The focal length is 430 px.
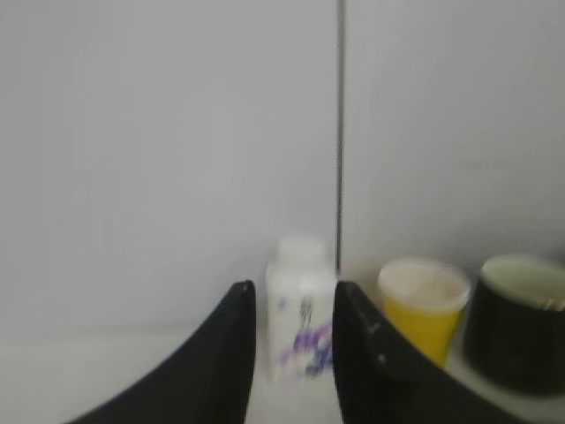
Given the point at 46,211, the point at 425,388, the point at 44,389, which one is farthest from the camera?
the point at 46,211

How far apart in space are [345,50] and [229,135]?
11.9 cm

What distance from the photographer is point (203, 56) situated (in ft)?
1.136

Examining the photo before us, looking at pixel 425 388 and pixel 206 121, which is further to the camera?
pixel 206 121

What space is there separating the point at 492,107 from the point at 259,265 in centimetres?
26.0

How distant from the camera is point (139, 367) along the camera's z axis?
348 millimetres

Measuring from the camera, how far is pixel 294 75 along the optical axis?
0.360 meters

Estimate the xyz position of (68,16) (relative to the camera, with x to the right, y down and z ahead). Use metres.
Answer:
(-0.161, -0.136, 0.330)

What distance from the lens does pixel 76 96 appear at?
348 millimetres

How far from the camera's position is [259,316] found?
41.4 cm

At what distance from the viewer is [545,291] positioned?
36.2cm

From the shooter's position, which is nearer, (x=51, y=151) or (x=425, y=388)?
(x=425, y=388)

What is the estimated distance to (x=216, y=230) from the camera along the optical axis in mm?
404

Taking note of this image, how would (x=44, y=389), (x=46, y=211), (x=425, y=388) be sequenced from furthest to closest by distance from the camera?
(x=46, y=211), (x=44, y=389), (x=425, y=388)

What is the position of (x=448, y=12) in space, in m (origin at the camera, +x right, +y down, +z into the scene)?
(0.137, -0.153, 0.363)

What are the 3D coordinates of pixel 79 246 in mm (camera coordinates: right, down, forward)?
(-183, 44, 395)

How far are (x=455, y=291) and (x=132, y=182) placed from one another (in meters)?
0.283

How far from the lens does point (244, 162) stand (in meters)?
0.382

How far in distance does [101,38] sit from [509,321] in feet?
1.278

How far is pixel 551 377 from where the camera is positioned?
0.339m

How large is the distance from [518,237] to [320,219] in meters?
0.214

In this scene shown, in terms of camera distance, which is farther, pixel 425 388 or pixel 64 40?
pixel 64 40

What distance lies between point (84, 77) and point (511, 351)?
40.3cm
